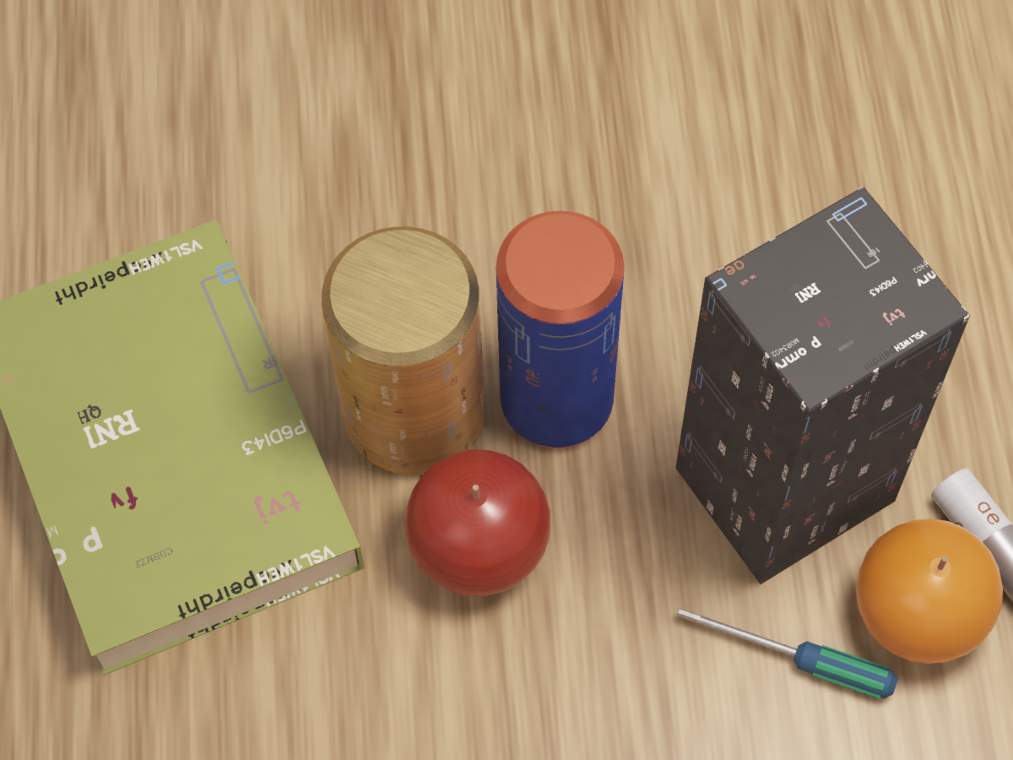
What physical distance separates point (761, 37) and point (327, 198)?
238 mm

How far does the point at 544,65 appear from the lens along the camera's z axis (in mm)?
1071

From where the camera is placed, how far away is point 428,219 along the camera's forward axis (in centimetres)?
103.3

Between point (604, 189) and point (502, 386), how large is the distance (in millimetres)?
137

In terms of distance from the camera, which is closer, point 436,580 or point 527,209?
point 436,580

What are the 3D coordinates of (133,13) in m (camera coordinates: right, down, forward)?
(-0.192, -0.189, 1.088)

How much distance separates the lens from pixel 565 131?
105.4 cm

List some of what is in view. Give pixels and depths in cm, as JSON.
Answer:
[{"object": "can", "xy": [558, 327], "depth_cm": 86.4}, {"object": "book", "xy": [165, 447], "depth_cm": 95.1}]

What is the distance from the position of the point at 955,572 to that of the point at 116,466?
37.1 centimetres

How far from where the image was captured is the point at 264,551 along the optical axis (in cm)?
92.9

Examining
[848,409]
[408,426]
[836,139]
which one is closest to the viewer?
[848,409]

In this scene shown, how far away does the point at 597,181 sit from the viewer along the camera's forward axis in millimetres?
1041

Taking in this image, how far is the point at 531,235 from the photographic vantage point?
87.4 centimetres

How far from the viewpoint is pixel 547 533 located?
3.024ft

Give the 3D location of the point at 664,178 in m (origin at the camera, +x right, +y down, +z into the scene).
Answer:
(0.078, -0.099, 1.041)

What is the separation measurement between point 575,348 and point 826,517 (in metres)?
0.137

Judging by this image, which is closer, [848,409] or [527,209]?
[848,409]

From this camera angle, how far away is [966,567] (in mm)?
891
